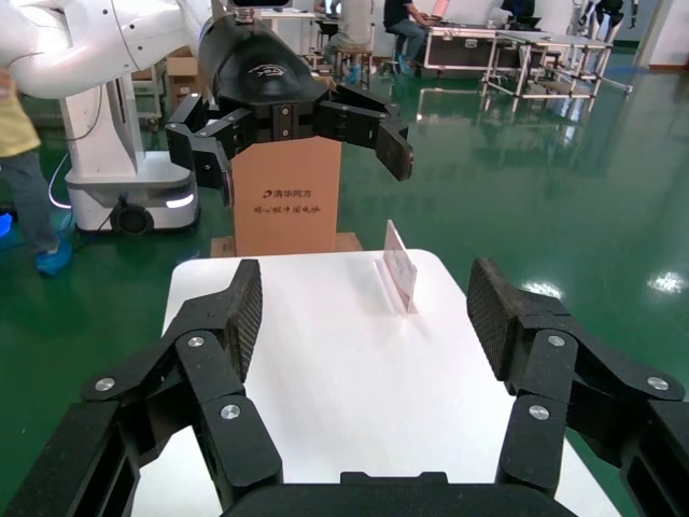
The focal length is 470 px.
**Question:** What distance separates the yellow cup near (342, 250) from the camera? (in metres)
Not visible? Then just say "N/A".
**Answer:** N/A

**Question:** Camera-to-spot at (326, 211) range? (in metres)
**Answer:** 2.33

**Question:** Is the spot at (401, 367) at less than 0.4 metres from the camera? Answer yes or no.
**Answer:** no

